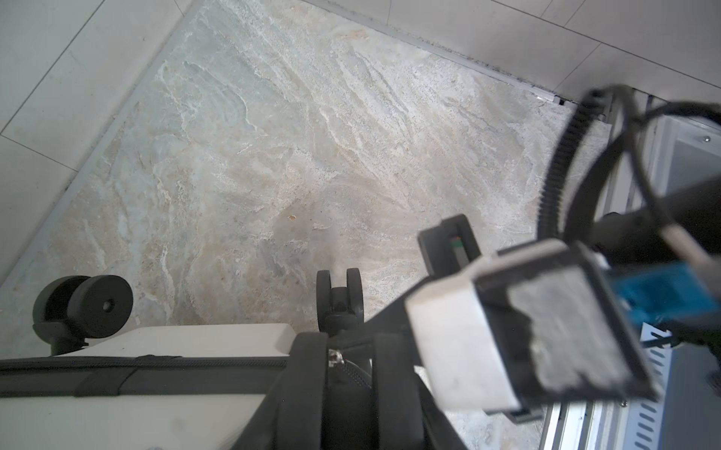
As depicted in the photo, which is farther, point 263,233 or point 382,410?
point 263,233

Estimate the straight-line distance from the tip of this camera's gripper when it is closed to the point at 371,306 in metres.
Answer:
0.24

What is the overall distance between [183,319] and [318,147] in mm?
282

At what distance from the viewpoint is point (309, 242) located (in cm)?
34.8

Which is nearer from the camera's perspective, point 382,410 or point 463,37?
point 382,410

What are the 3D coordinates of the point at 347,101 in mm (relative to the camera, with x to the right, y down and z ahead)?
(-9, -189, 393)

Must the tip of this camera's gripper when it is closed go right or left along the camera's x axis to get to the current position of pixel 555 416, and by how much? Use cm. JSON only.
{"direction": "right", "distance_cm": 25.8}

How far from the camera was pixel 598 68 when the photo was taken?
1.286 feet

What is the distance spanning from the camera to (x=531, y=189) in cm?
37.6

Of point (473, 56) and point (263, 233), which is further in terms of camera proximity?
point (473, 56)

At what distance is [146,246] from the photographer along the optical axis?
1.110 feet

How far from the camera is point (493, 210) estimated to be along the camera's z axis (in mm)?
368

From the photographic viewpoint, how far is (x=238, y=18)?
1.357 ft

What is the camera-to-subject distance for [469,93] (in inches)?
15.97

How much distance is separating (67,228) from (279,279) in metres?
0.29

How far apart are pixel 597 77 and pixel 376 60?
35.2cm

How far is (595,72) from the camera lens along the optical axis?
1.297ft

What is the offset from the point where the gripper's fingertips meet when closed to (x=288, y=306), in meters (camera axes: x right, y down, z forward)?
(-0.086, 0.043, 0.235)

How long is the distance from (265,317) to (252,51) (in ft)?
1.26

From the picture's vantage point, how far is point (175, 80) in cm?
38.7

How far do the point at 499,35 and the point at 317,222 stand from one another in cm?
40.6

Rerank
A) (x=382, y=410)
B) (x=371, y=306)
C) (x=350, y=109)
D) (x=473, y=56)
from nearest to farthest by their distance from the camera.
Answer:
(x=382, y=410) < (x=371, y=306) < (x=350, y=109) < (x=473, y=56)

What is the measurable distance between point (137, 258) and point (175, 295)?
72mm

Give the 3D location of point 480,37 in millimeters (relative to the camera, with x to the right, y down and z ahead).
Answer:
(211, -300, 416)

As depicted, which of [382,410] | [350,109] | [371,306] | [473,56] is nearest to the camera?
[382,410]

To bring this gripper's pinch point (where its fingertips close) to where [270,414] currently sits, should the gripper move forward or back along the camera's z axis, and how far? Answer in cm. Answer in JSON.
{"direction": "back", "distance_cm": 3.1}

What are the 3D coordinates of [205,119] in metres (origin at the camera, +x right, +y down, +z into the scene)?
(-0.221, -0.157, 0.377)
